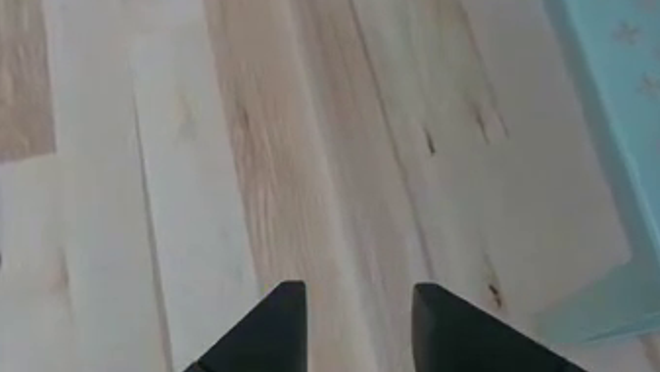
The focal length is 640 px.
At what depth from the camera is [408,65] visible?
0.324m

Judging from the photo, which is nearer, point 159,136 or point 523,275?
point 523,275

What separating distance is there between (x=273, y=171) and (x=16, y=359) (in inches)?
5.80

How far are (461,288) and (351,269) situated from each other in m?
0.050

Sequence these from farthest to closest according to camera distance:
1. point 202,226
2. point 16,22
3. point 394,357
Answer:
point 16,22
point 202,226
point 394,357

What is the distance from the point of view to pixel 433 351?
0.091m

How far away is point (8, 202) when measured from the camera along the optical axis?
0.307 metres

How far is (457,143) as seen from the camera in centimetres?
30.9

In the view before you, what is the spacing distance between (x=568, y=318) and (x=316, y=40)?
0.180 m

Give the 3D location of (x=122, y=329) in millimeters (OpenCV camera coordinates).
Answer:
(-95, 66, 285)

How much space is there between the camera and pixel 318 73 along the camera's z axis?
324 millimetres

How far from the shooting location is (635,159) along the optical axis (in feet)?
0.529

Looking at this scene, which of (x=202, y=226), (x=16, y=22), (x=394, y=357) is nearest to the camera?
(x=394, y=357)

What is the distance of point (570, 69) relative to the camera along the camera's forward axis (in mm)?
182

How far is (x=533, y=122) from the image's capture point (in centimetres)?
31.1

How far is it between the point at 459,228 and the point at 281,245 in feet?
0.271

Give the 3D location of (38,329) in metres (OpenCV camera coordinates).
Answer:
(-0.136, 0.067, 0.286)

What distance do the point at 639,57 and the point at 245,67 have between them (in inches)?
7.97

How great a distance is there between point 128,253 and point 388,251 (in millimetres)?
123

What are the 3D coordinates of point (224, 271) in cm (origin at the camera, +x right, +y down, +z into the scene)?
(-4.9, 4.0, 29.2)

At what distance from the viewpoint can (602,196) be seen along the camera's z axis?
0.978ft

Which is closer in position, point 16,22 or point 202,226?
point 202,226

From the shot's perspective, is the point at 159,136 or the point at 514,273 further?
the point at 159,136
